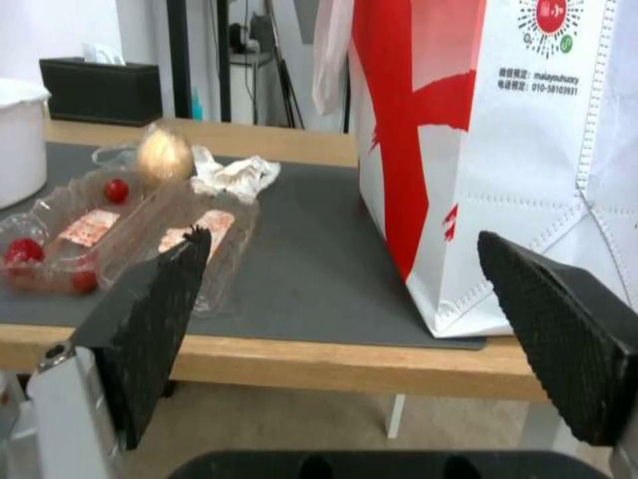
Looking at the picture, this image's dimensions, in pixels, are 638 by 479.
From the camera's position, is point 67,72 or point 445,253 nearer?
point 445,253

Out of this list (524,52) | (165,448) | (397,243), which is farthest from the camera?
(165,448)

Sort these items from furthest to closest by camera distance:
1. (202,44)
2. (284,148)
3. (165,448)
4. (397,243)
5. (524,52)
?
1. (202,44)
2. (165,448)
3. (284,148)
4. (397,243)
5. (524,52)

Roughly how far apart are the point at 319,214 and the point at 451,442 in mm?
986

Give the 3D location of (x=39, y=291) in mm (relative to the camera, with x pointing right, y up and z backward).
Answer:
(-253, -37, -289)

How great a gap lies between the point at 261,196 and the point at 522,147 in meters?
0.342

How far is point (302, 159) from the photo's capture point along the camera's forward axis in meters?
0.665

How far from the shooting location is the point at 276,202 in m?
0.472

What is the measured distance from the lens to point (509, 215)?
0.251 meters

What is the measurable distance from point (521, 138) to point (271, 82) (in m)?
2.661

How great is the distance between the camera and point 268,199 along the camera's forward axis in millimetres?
474

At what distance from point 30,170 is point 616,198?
0.626 meters

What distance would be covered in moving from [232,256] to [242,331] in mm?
98

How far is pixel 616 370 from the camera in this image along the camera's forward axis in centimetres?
6.9

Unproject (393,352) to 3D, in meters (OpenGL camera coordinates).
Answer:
(0.060, -0.071, -0.261)

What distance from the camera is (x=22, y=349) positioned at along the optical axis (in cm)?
25.0

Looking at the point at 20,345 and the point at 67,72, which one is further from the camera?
the point at 67,72

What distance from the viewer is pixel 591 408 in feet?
0.245

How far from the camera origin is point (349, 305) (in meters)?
0.303

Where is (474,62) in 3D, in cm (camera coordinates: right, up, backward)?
(10.7, 9.0, -22.1)

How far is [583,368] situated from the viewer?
7.6 centimetres

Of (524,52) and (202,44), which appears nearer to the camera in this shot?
(524,52)

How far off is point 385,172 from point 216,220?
0.215 meters
